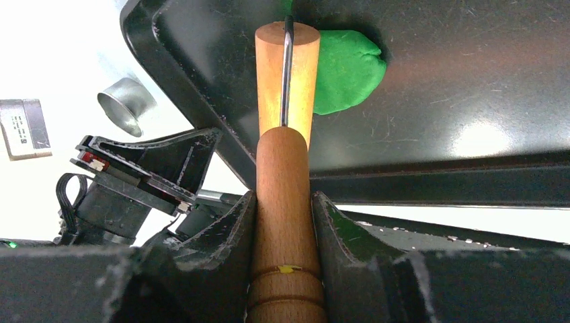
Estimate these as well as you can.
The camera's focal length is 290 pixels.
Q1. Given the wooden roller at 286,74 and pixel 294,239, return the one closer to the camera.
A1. Pixel 294,239

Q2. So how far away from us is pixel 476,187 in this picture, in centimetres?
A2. Approximately 21.8 cm

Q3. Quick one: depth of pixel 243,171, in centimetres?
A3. Approximately 34.5 cm

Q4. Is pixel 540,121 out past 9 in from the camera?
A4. No

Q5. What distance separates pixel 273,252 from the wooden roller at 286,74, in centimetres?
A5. Approximately 9.6 cm

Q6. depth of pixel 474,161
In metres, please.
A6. Approximately 0.206 m

